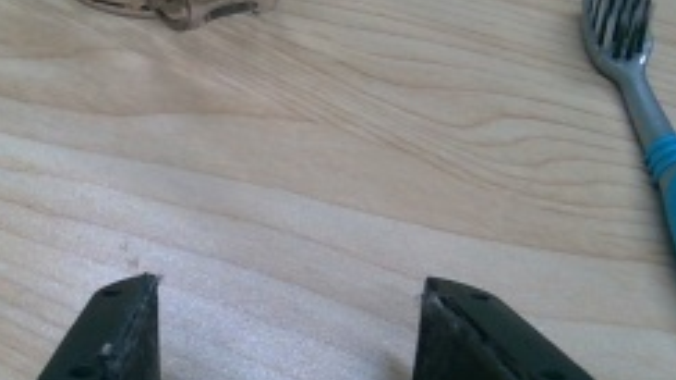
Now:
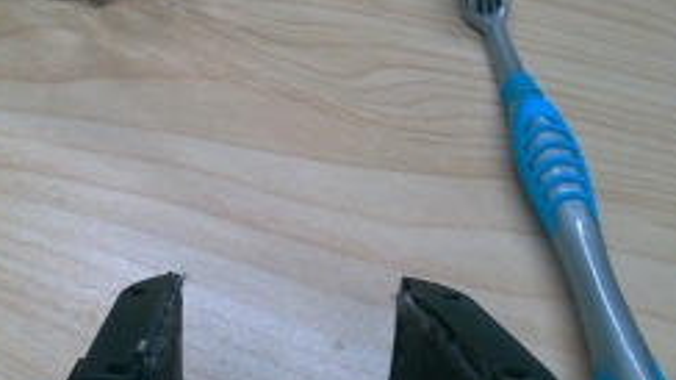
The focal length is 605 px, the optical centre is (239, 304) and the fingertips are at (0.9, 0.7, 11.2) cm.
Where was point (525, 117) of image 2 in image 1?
out of view
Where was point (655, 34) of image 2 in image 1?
out of view
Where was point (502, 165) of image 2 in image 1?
[655, 246]
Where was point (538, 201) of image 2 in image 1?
out of view
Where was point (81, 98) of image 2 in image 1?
[155, 136]
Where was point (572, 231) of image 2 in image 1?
out of view
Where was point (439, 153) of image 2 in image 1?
[577, 228]
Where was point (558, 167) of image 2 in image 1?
out of view
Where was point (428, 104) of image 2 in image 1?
[558, 165]
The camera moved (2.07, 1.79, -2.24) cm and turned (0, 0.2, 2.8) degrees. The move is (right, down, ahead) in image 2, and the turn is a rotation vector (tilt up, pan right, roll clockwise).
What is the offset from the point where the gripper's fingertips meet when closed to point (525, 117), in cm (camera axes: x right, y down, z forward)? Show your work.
In image 1: out of view, so can't triangulate
Depth by eye ≈ 14.1 cm
Right of the camera = (x - centre x) × depth / focal length = (525 - 239) × 14.1 / 605 = 6.7 cm
Down from the camera = (y - centre y) × depth / focal length = (117 - 304) × 14.1 / 605 = -4.4 cm
From the fingertips = (right, down, depth) - fingertips = (6.7, -4.4, 14.1) - (0.9, 0.7, 11.2) = (5.8, -5.1, 2.9) cm
Between the fingers? no
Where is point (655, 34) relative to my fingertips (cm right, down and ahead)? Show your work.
In image 1: out of view, so can't triangulate
Depth by eye ≈ 17.3 cm
Right of the camera = (x - centre x) × depth / focal length = (655 - 239) × 17.3 / 605 = 11.9 cm
Down from the camera = (y - centre y) × depth / focal length = (34 - 304) × 17.3 / 605 = -7.7 cm
From the fingertips = (right, down, depth) - fingertips = (11.9, -7.7, 17.3) - (0.9, 0.7, 11.2) = (11.0, -8.4, 6.1) cm
Between the fingers? no
